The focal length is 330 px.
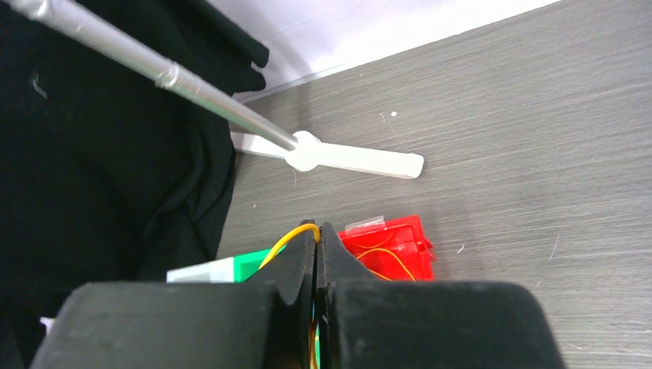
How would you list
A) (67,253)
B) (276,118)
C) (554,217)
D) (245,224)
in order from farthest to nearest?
(276,118), (245,224), (67,253), (554,217)

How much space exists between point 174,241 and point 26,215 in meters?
0.221

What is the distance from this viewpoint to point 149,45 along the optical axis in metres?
0.375

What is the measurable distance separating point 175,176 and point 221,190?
0.074 m

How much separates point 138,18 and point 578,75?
505mm

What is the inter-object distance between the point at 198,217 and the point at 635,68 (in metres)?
0.614

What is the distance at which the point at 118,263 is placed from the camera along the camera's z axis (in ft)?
1.599

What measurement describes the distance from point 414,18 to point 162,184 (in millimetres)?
448

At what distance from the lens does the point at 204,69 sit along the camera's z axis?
1.393 ft

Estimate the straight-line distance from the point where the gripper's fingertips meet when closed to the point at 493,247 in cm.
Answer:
30.2

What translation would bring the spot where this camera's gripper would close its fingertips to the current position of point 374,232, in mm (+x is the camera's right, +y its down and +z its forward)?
(59, 29, 209)

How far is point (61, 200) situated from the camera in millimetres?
366

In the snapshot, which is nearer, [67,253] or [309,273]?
[309,273]

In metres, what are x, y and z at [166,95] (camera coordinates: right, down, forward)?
(-0.202, -0.121, 0.430)

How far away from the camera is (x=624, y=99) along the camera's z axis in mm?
363

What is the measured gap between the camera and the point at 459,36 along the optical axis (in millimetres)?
474

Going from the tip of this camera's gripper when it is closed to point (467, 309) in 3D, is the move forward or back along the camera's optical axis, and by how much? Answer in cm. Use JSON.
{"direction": "back", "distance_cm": 11.7}

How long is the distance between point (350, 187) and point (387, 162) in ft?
0.218

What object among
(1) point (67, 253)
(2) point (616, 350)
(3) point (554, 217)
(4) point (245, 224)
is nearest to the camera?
(2) point (616, 350)

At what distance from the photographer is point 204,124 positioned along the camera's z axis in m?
0.493

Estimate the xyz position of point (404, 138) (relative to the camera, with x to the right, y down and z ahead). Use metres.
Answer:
(0.115, -0.069, 0.463)

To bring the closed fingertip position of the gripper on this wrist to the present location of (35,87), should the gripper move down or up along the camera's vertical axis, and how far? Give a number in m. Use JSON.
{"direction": "up", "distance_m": 0.111}

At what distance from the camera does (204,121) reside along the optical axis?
48.9 cm

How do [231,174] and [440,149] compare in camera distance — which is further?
[231,174]

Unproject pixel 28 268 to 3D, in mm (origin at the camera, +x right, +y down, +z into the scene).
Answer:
(-305, 83, 342)

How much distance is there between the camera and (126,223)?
0.489 meters

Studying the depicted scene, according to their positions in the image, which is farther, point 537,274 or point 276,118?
point 276,118
